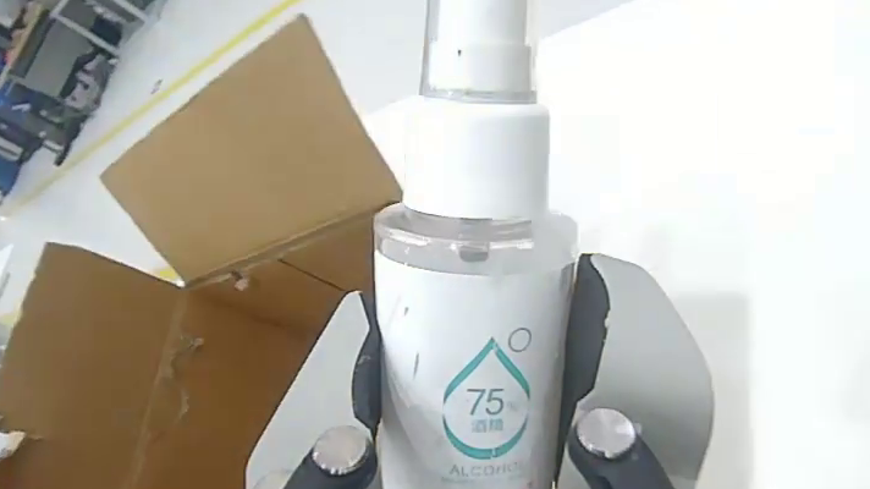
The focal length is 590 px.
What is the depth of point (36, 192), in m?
4.728
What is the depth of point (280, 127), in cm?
38.4
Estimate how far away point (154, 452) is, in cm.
49.8
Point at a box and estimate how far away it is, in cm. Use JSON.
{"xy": [141, 390], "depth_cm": 49.9}
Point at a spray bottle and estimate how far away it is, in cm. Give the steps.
Location: (472, 261)
Endpoints: (375, 279), (572, 279)
Size in pixels = 572 − 375 = 197 px
True size ≈ 3.6 cm
Depth = focal length × true size ÷ size in pixels = 590 × 3.6 ÷ 197 = 10.8 cm
